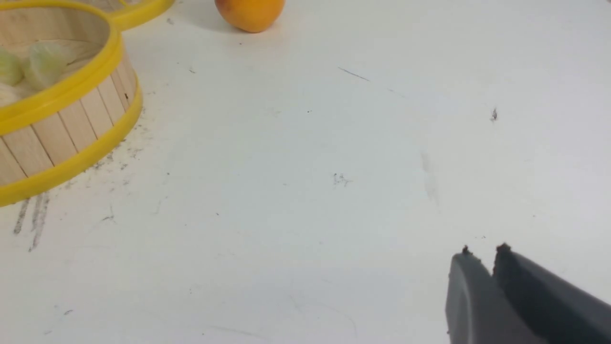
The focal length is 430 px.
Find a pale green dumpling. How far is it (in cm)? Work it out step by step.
Position in the image: (11, 74)
Endpoints: (11, 54), (11, 85)
Span in pixels = 85 - 54 = 31 px
True span: about 2.9 cm
Distance from the camera = focal length * true span / span in pixels = 430 * 2.9 / 31 = 40.2 cm
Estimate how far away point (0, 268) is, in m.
0.272
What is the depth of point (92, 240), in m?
0.287
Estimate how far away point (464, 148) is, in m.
0.343
